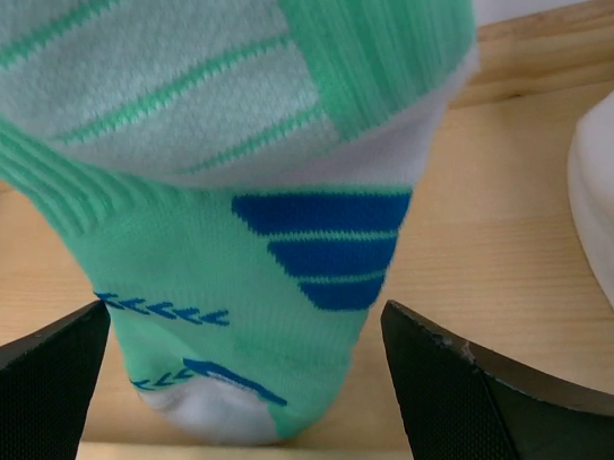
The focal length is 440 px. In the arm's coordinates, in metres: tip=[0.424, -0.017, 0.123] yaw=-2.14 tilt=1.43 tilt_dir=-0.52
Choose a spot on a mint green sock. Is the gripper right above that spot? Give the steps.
Mint green sock: pixel (216, 135)
Where the gripper would land: (244, 311)
Offset right in the image ≈ 0.025 m (measured in the arm's xy plane; from this camera angle, the point appears left of the landing spot)
Offset up in the image ≈ -0.009 m (measured in the arm's xy plane; from this camera angle, the point appears above the landing spot)
Image right, in the arm's axes = (cos(yaw), sin(yaw)) = (cos(-2.14), sin(-2.14)) = (-0.539, -0.842)
Image up, in the arm's axes = (-sin(yaw), cos(yaw)) = (0.842, -0.539)
Move = offset right · image right + offset up · image up = 0.025 · (-0.539, -0.842) + (-0.009) · (0.842, -0.539) = (-0.021, -0.016) m
Target = tip + move = (0.424, -0.017) + (-0.021, -0.016) = (0.403, -0.033) m
Length of the move = √((-0.021)² + (-0.016)²) = 0.026 m
Lined up (within 0.02 m)? 0.026 ≥ 0.02, so no
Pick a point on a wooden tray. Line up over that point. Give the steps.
Wooden tray: pixel (502, 276)
Where the gripper would land: (244, 311)
Offset right in the image ≈ 0.105 m
Offset up in the image ≈ 0.047 m
Image right, in the arm's axes = (cos(yaw), sin(yaw)) = (cos(-2.14), sin(-2.14)) = (-0.539, -0.842)
Image up, in the arm's axes = (-sin(yaw), cos(yaw)) = (0.842, -0.539)
Move = offset right · image right + offset up · image up = 0.105 · (-0.539, -0.842) + 0.047 · (0.842, -0.539) = (-0.017, -0.114) m
Target = tip + move = (0.424, -0.017) + (-0.017, -0.114) = (0.407, -0.131) m
Length of the move = √((-0.017)² + (-0.114)²) = 0.115 m
Lined up already (within 0.02 m)? 0.115 ≥ 0.02, so no
